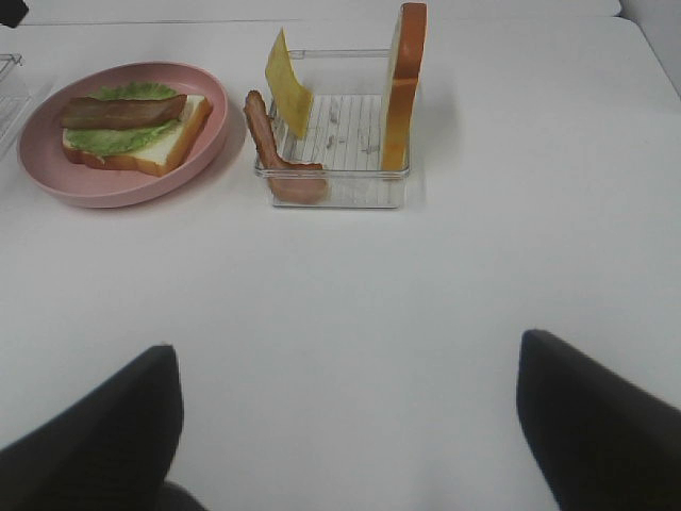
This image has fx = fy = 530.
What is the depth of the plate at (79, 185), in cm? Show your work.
Physical span: about 19.9 cm
Edges: (23, 166), (226, 105)
Span in pixels = sqrt((226 - 23)^2 + (166 - 105)^2) = 212 px
Depth = focal length * physical span / span in pixels = 530 * 19.9 / 212 = 49.8 cm
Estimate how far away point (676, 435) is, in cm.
7.6
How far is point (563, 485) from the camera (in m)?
0.10
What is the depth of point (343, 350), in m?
0.39
